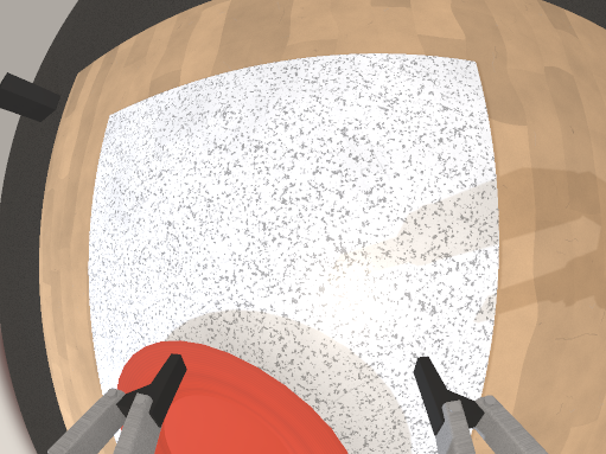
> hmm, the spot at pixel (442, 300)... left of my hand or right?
right
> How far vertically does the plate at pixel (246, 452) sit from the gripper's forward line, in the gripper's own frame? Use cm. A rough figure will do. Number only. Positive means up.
-9
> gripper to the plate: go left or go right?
left
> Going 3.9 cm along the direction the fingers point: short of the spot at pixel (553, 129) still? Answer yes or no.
Yes
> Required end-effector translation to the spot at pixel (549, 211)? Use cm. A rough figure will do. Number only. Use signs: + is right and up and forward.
+14, +6, +4
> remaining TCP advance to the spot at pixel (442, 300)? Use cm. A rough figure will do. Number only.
3
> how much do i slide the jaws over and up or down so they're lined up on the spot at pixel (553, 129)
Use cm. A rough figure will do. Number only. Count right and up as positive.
+15, +11
